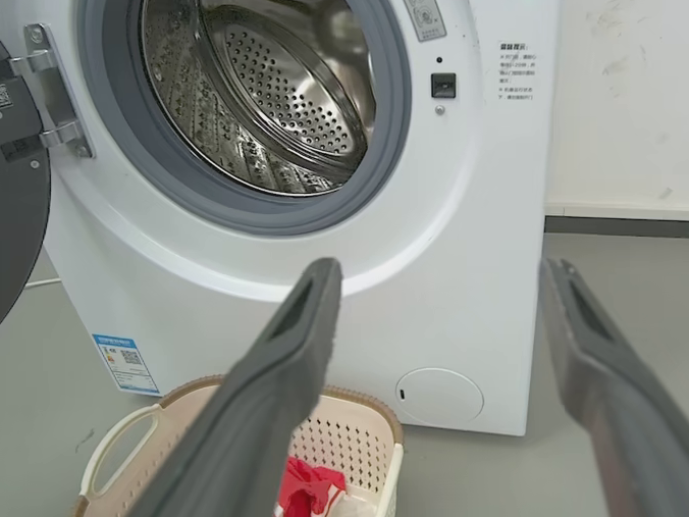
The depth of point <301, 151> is 95.1 cm.
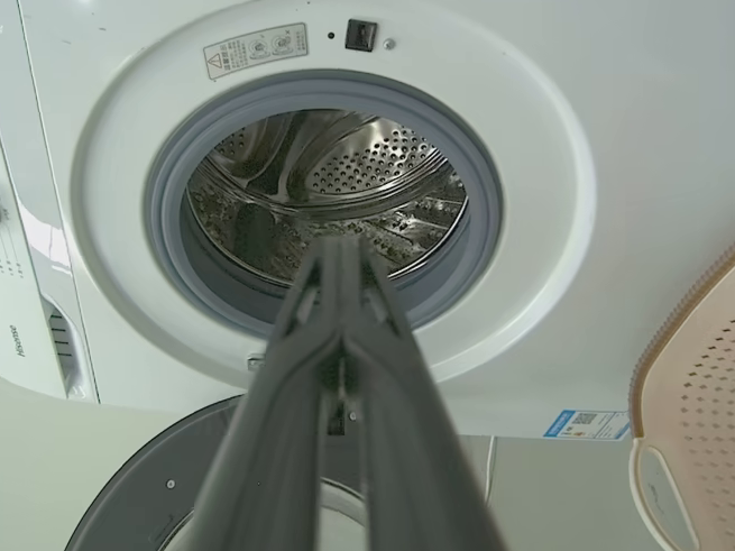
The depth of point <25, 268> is 54.4 cm.
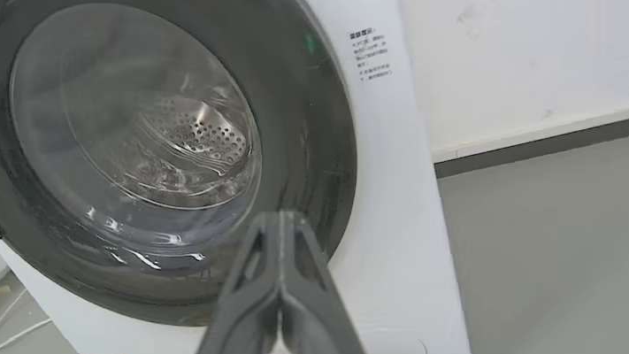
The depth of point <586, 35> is 97.2 cm.
